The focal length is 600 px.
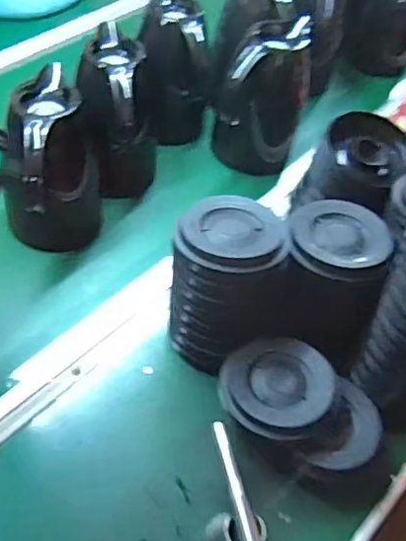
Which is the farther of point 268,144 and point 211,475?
point 268,144

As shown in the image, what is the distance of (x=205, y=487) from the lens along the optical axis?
617 mm

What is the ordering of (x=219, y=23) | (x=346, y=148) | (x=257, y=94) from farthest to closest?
1. (x=219, y=23)
2. (x=257, y=94)
3. (x=346, y=148)

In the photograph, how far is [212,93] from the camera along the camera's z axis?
98.5cm

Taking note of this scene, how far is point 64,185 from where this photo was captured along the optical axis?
732 mm

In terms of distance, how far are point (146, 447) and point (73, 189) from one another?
1.076ft

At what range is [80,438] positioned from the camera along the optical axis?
63.3cm

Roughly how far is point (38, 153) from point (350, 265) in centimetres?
35.9

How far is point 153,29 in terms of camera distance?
0.828 meters

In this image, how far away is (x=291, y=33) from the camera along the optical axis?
0.841 meters

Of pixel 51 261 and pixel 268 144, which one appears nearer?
pixel 51 261

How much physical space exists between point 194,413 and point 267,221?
226 mm

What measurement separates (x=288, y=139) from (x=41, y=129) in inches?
16.30

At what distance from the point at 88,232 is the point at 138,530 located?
15.26 inches

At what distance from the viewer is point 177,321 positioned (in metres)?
0.708

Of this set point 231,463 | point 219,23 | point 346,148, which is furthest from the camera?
point 219,23

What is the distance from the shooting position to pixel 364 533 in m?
0.609

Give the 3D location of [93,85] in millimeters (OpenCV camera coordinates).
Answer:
(-142, -239, 772)

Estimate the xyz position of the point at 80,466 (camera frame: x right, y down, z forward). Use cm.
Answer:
(-12.7, 20.3, 61.1)

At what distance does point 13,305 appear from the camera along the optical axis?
732mm

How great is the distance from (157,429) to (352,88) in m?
0.788

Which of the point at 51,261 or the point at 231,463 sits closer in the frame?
the point at 231,463

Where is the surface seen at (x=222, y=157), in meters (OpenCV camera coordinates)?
(0.030, -0.179, 0.957)
